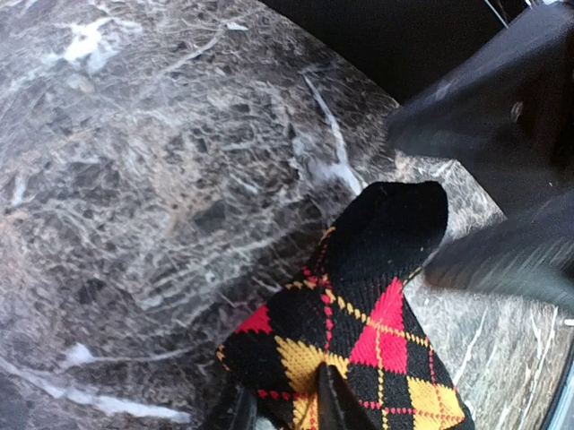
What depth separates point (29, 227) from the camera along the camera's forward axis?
7.5 centimetres

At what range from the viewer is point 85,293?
8.0 cm

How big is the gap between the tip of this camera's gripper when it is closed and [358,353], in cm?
2.5

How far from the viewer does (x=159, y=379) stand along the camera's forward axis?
84 mm

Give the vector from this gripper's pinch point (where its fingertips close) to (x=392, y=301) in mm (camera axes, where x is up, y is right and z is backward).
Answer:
(23, 39, -12)

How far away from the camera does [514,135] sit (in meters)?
0.09

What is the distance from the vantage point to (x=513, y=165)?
8.6 cm

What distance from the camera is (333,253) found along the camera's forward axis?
9.8cm

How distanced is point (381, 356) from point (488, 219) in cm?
14.5

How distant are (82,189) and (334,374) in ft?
0.32

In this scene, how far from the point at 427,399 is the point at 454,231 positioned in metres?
0.10

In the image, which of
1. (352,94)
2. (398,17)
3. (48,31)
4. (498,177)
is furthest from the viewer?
(498,177)

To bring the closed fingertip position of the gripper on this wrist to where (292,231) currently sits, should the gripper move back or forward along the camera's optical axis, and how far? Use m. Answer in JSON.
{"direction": "forward", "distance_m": 0.022}

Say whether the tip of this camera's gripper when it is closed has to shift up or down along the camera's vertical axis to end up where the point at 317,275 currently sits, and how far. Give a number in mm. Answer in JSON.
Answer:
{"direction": "up", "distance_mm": 36}

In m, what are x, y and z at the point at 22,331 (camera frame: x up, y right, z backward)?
(-0.036, -0.080, -0.068)

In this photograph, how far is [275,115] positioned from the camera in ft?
0.39

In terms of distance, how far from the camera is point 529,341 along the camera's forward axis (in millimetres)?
197

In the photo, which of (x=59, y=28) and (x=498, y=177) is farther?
(x=498, y=177)

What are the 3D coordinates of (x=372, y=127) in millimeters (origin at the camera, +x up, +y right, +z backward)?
(44, 46, -143)

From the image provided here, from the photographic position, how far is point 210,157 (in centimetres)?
10.5

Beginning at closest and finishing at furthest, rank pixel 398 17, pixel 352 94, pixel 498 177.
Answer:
pixel 398 17 → pixel 352 94 → pixel 498 177

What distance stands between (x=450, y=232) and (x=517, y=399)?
191 mm

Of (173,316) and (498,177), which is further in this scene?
(498,177)

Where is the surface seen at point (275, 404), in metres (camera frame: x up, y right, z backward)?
(-0.054, -0.001, -0.077)

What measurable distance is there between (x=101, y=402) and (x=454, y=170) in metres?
0.21

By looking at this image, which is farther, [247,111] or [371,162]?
[371,162]

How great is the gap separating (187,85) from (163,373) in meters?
0.10
